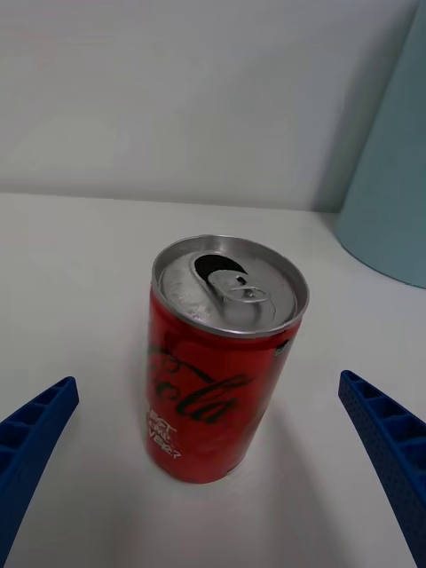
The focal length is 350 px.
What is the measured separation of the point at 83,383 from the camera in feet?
0.63

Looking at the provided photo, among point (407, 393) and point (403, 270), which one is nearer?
point (407, 393)

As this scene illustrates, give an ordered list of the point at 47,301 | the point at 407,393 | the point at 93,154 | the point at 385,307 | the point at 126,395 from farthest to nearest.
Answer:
the point at 93,154, the point at 385,307, the point at 47,301, the point at 407,393, the point at 126,395

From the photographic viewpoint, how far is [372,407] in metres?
0.12

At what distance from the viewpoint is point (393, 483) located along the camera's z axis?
0.10 meters

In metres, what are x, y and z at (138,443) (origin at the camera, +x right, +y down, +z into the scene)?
(-0.035, 0.076, 0.168)

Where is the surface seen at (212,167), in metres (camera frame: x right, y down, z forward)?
(0.001, -0.127, 0.374)

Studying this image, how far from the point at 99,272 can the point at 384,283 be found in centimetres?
25.2

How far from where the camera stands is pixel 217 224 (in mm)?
362

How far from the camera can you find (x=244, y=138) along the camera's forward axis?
359 millimetres

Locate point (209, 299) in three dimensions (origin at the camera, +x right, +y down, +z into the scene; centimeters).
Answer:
(-0.1, 0.4, 10.8)

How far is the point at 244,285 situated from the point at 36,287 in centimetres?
19.5

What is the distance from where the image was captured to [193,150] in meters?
0.36

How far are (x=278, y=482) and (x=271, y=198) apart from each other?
1.025ft

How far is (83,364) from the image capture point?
0.20 meters

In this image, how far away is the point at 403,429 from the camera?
0.11m

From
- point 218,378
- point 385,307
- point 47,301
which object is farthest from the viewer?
point 385,307

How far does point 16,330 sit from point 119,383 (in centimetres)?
7.9

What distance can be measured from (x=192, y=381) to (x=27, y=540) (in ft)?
0.31

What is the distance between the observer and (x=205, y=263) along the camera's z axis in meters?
0.12

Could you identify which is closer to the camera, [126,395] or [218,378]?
[218,378]

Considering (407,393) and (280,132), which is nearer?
(407,393)
